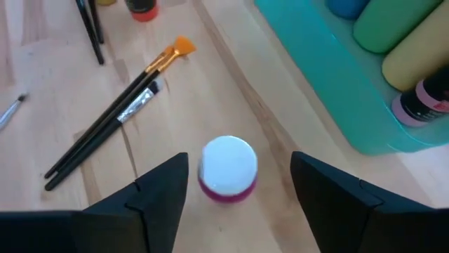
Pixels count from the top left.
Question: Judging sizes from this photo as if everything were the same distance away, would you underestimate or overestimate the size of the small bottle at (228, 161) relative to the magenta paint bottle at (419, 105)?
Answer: Overestimate

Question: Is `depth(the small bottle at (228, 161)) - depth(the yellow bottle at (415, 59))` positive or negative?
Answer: Negative

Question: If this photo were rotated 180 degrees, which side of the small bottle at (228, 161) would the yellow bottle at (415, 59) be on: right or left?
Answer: Left

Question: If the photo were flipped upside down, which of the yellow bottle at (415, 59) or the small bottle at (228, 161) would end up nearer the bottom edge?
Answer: The yellow bottle

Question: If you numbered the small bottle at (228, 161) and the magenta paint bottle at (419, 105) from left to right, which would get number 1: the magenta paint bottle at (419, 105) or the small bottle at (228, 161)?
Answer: The small bottle

